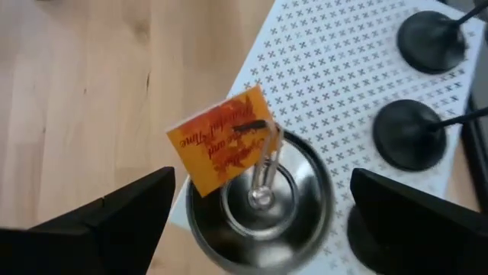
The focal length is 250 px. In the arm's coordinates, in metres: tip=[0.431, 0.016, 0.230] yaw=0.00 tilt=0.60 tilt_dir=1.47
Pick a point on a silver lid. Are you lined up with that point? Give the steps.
Silver lid: at (255, 194)
Where the gripper would land if it went straight down: (248, 186)
Offset right in the image ≈ 0.006 m
Offset up in the image ≈ -0.007 m
Image right, in the arm's axes = (cos(yaw), sin(yaw)) = (cos(0.00), sin(0.00)) = (1.000, 0.000)
Image up, in the arm's axes = (-sin(yaw), cos(yaw)) = (0.000, 1.000)
Move = offset right × image right + offset up × image up = 0.006 × (1.000, 0.000) + (-0.007) × (0.000, 1.000) = (0.006, -0.007) m
New position = tip + move = (0.431, 0.016) + (0.006, -0.007) = (0.437, 0.009) m
Distance to move = √(0.006² + (-0.007)²) = 0.009 m
Lined up (within 0.02 m)? 0.009 < 0.02, so yes
